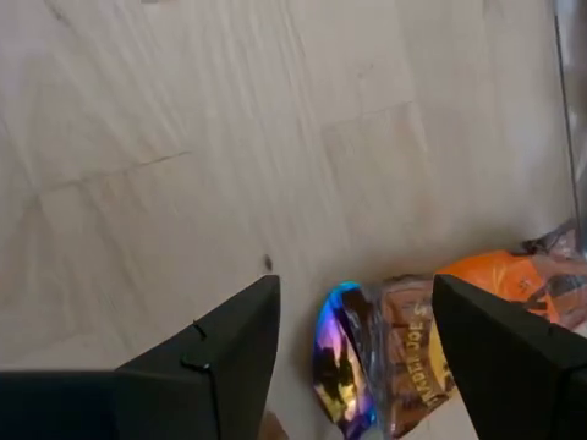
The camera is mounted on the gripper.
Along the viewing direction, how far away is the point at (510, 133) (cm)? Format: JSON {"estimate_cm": 19.4}
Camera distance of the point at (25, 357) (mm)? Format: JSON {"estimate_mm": 123}
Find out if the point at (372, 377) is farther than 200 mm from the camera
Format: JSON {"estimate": false}
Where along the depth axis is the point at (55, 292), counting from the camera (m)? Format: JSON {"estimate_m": 0.125}
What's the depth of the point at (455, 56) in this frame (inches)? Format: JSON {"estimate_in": 6.9}
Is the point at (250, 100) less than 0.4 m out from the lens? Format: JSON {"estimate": true}
